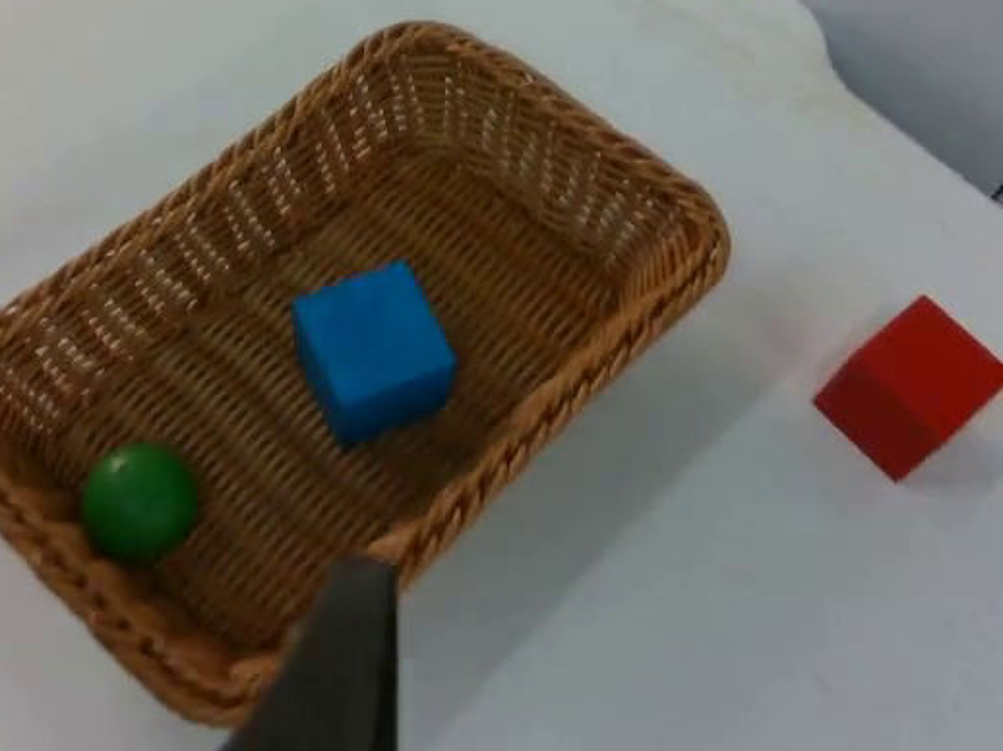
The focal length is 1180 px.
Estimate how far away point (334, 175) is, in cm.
56.7
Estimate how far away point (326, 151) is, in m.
0.56
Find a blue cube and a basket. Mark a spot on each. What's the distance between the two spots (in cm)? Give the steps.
Blue cube: at (374, 347), depth ≈ 48.1 cm
Basket: at (614, 328), depth ≈ 47.6 cm
Offset across the image ≈ 9.7 cm
Depth offset = 48.1 − 47.6 = 0.5 cm
Distance = √(offset across the image² + depth offset²) = √(9.7² + 0.5²) = 9.7 cm
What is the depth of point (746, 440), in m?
0.53
